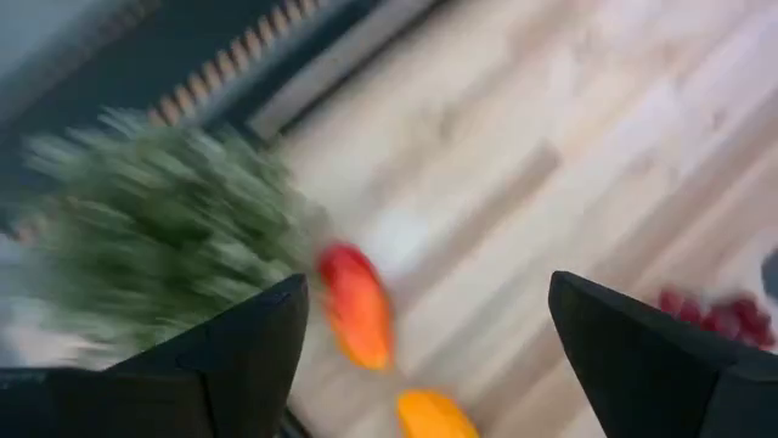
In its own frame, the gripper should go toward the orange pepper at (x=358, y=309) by 4 cm to the left and 13 cm down.
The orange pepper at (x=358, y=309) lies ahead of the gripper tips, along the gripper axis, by 20 cm.
